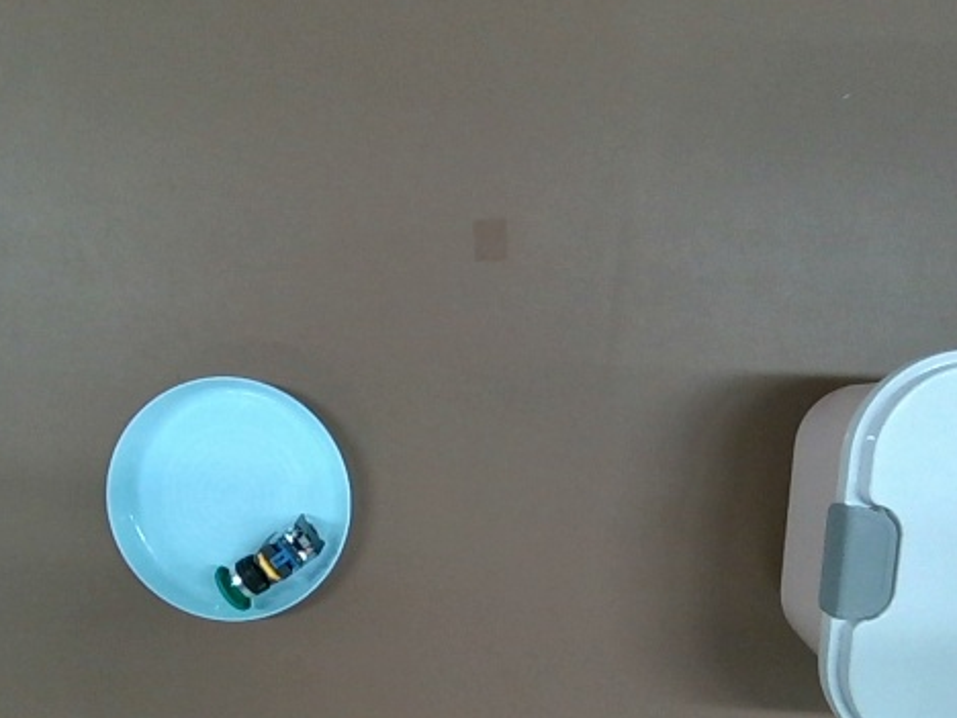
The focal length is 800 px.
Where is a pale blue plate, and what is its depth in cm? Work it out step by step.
Pixel: (223, 459)
Edges: (141, 411), (316, 586)
Span in pixels = √((316 - 141)² + (586 - 411)²) = 247 px
Actual span ≈ 18.4 cm
Distance = focal length × actual span / span in pixels = 800 × 18.4 / 247 = 59.6 cm
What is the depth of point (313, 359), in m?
0.592
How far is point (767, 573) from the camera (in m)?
0.596
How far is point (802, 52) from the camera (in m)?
0.546
